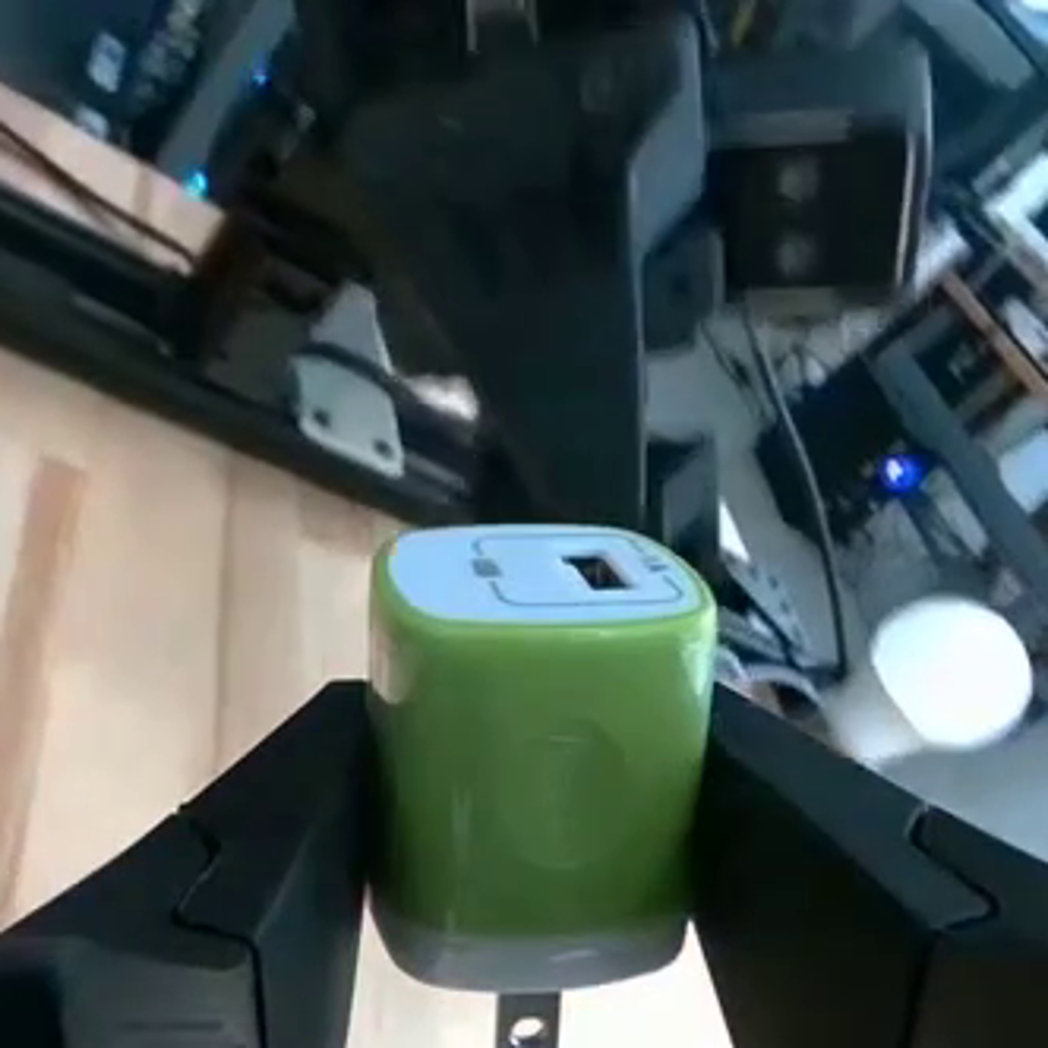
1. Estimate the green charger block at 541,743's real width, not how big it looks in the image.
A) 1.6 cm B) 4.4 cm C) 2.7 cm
C) 2.7 cm
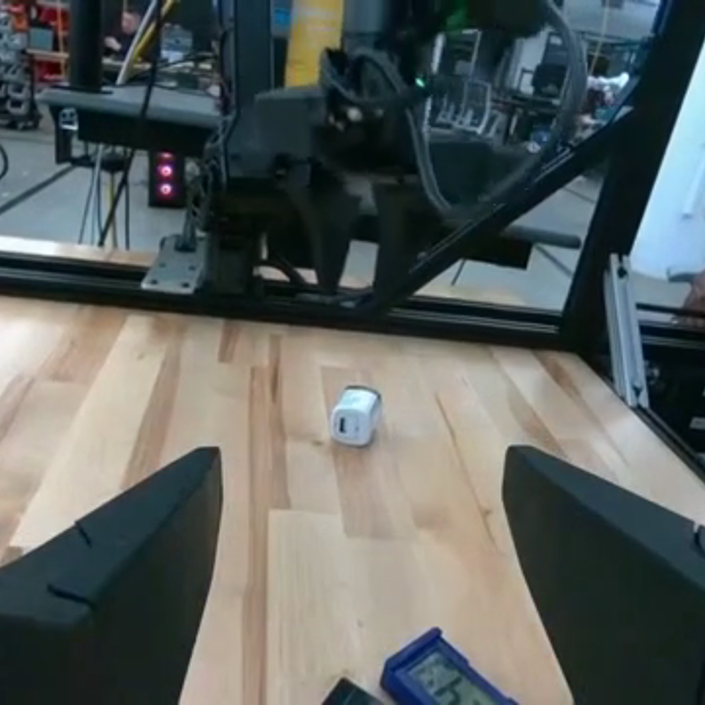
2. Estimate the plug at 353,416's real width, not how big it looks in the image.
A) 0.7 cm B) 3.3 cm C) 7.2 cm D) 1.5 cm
B) 3.3 cm
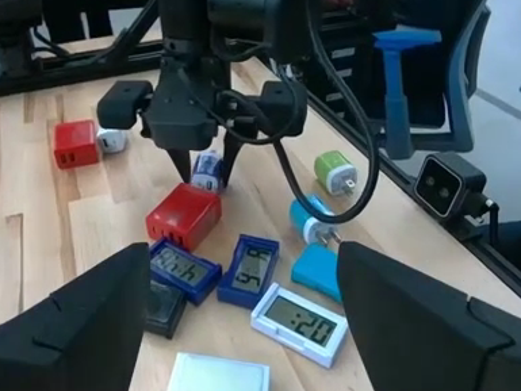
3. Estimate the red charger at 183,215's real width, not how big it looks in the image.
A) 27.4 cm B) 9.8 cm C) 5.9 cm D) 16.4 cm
C) 5.9 cm
